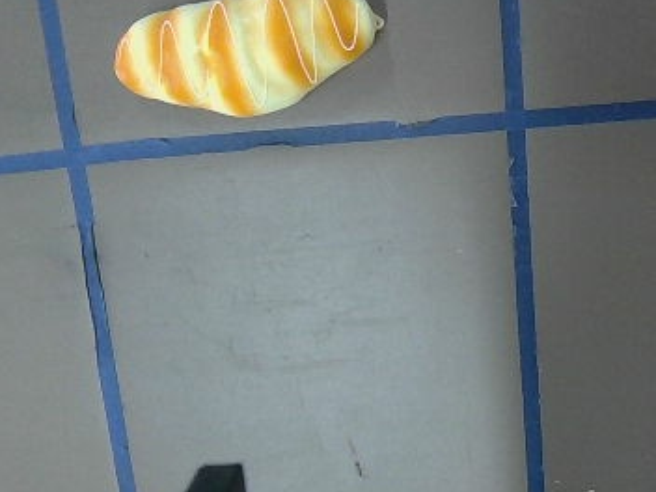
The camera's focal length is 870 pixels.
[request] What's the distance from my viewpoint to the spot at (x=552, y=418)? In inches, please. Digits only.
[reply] 19.1
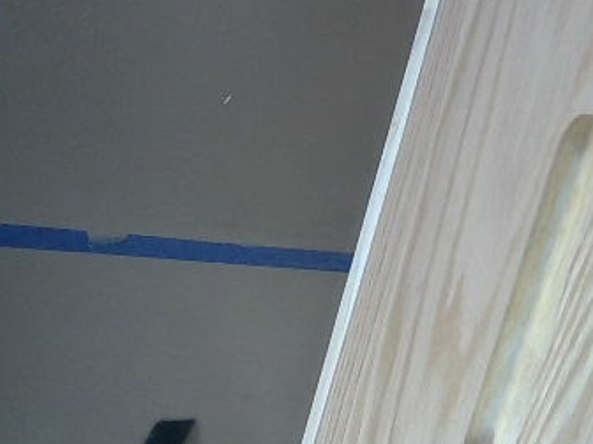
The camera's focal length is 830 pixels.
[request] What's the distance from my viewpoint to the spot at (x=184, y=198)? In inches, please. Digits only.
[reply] 14.8
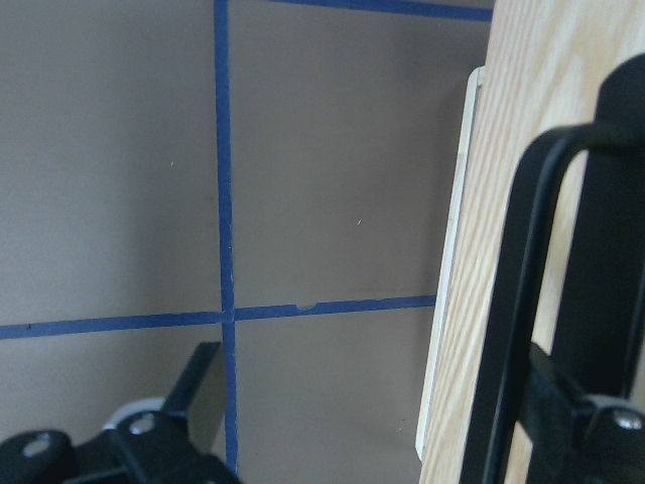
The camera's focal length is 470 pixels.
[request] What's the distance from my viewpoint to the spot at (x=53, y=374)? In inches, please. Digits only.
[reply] 13.5
